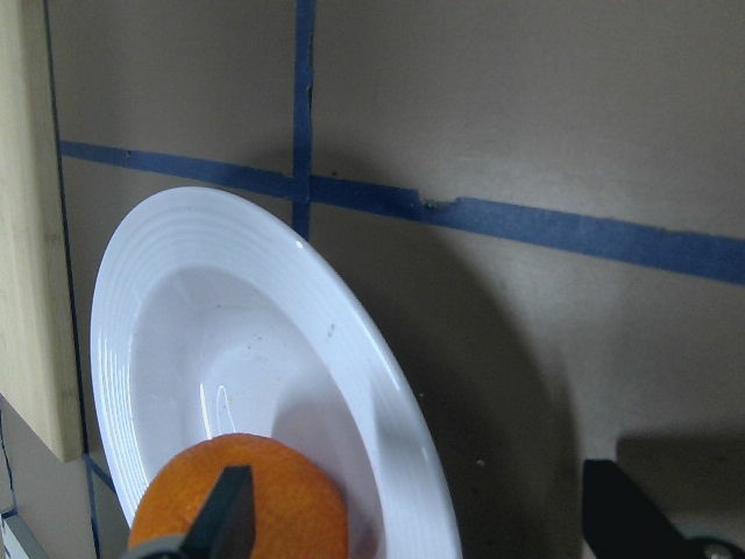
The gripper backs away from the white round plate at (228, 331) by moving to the right.
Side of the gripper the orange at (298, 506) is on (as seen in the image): left
